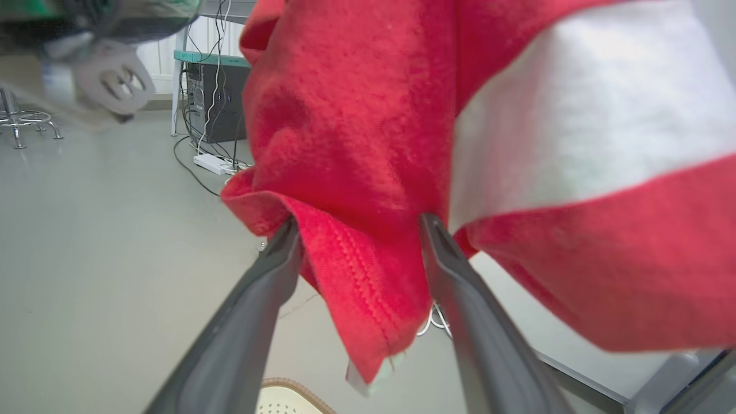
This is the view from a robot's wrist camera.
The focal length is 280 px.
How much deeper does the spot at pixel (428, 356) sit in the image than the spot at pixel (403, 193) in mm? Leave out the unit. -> 586
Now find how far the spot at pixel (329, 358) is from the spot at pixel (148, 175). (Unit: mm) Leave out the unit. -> 1201
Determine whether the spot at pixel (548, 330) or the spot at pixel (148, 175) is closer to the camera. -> spot at pixel (548, 330)
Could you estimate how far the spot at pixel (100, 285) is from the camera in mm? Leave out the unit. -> 695
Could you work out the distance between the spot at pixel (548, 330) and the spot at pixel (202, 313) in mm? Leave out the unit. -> 813
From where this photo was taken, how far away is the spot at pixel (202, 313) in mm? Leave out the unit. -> 678
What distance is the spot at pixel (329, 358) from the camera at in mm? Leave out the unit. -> 637
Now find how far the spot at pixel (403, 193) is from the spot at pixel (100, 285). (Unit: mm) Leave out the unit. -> 935
